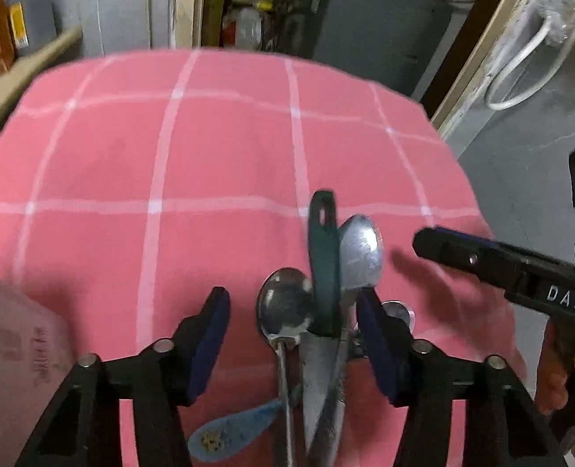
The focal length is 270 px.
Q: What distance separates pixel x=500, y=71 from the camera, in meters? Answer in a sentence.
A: Looking through the camera, pixel x=500, y=71 is about 0.359 meters away.
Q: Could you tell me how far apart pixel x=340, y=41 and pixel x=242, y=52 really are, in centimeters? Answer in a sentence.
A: As the crow flies, pixel x=340, y=41 to pixel x=242, y=52 is 68.3 centimeters.
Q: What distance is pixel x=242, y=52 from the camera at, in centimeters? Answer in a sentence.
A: Measured from the camera, pixel x=242, y=52 is 26.1 centimeters away.
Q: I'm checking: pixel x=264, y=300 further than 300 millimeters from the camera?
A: no
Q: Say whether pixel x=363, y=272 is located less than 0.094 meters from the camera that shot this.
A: no
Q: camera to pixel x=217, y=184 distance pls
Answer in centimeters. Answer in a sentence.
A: Pixel x=217, y=184 sits 17.3 centimeters from the camera.
